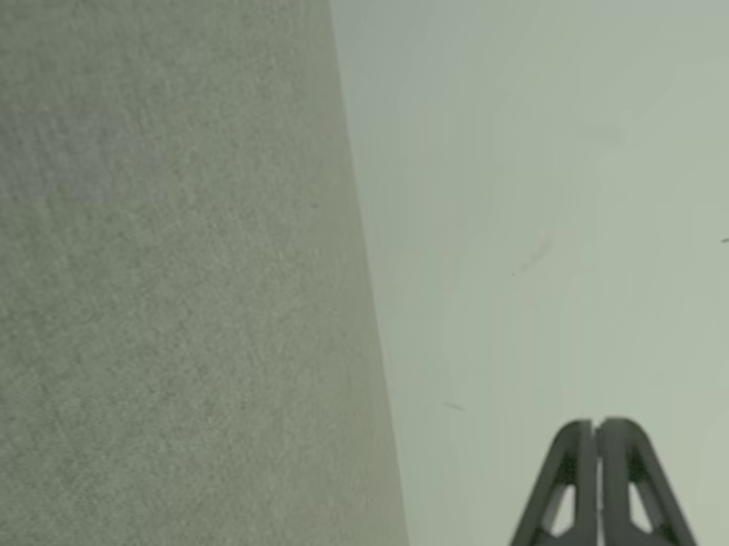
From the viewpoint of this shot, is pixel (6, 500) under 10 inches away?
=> Yes.
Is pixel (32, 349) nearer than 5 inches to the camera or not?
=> No.
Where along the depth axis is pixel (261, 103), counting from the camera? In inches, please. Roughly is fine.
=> 10
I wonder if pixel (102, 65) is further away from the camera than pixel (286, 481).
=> No.
